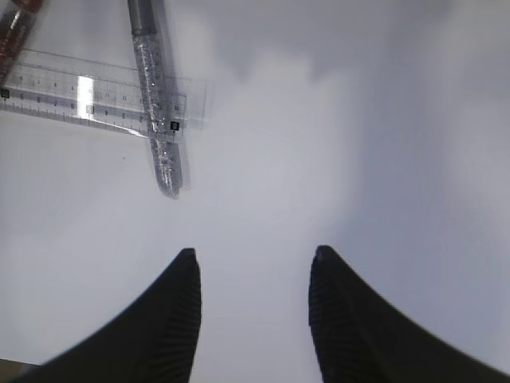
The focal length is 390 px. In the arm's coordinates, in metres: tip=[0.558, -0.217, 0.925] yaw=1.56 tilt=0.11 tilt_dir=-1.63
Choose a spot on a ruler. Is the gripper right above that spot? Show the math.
Ruler: at (88, 93)
Where the gripper would land: (271, 132)
Gap right in the image ≈ -0.110 m
Gap up in the image ≈ 0.021 m
Image right, in the arm's axes = (cos(yaw), sin(yaw)) = (cos(1.56), sin(1.56)) = (0.011, 1.000)
Image up, in the arm's axes = (-sin(yaw), cos(yaw)) = (-1.000, 0.011)
Move = gap right * image right + gap up * image up = -0.110 * (0.011, 1.000) + 0.021 * (-1.000, 0.011) = (-0.022, -0.110) m
Target = tip + move = (0.558, -0.217) + (-0.022, -0.110) = (0.536, -0.327) m
Length of the move = sqrt((-0.022)^2 + (-0.110)^2) = 0.112 m
Lined up (within 0.02 m)? 0.112 >= 0.02, so no
